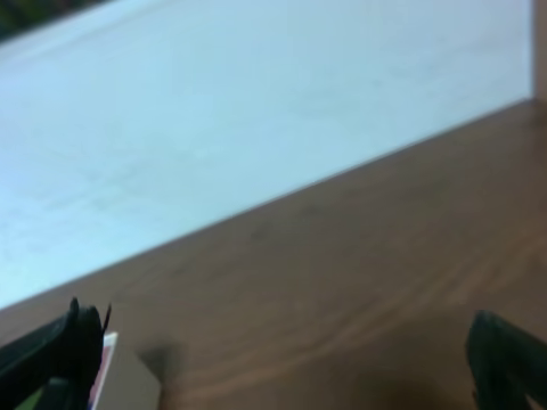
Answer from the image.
The point at (529, 132) has a depth from the camera of 0.562 metres.
Of the point at (332, 115) and the point at (19, 22), the one farther from the camera is the point at (332, 115).
For the point at (18, 152) versus the point at (174, 375), the deeper object is the point at (18, 152).
Depth-wise, of the point at (374, 322) and the point at (91, 119), the nearer is the point at (374, 322).
